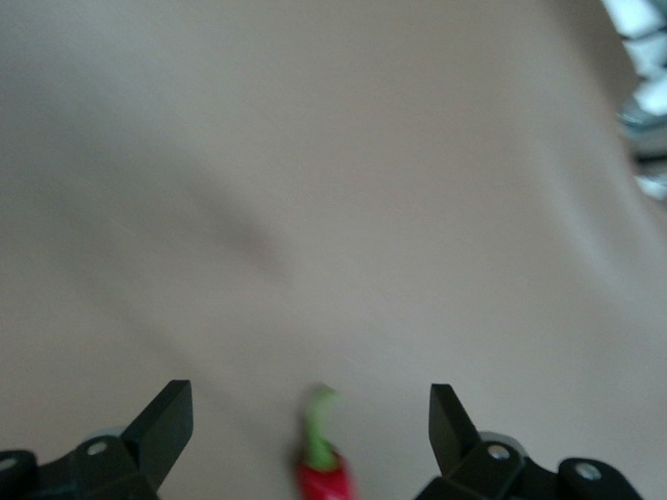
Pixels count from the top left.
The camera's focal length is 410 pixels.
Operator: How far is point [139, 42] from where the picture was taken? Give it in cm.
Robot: ~24.4 cm
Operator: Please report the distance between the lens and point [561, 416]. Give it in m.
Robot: ~0.339 m
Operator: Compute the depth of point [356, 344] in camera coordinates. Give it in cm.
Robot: ~29.3 cm
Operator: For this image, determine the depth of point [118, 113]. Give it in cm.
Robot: ~24.5 cm
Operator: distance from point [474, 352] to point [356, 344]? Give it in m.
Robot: ~0.097 m
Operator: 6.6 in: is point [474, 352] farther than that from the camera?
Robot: yes
